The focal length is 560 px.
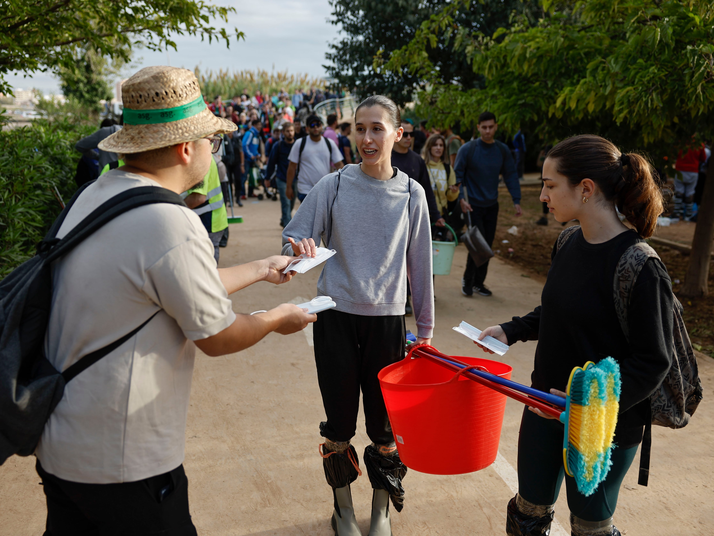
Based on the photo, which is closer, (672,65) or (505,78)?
(672,65)

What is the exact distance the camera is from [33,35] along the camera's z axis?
18.7 ft

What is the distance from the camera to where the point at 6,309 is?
4.86ft

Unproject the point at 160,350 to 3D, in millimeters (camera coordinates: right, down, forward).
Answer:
(-549, 229, 1565)

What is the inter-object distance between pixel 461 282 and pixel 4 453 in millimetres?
6951

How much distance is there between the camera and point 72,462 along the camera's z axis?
153cm

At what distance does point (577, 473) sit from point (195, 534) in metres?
1.21

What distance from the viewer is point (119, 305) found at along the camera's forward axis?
4.85ft

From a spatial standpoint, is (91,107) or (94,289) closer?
(94,289)

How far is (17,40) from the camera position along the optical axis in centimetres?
550

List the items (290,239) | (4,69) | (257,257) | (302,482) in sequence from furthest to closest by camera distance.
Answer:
(257,257) > (4,69) > (302,482) > (290,239)

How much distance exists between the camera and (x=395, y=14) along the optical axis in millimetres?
19363

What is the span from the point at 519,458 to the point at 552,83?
519 centimetres

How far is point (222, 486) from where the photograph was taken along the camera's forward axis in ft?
11.0

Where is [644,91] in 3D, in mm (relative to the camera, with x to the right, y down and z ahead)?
(2527, -1551, 4871)

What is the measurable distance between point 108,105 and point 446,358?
29485 mm

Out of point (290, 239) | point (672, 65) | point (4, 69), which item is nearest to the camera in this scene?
point (290, 239)

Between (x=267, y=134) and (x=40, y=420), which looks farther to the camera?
(x=267, y=134)

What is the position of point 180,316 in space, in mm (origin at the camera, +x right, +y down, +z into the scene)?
(-475, 130, 1504)

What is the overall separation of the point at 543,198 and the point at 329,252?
0.91 meters

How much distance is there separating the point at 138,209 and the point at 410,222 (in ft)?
5.32

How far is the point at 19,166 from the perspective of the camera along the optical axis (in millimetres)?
6121

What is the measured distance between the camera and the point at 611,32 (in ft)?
19.5
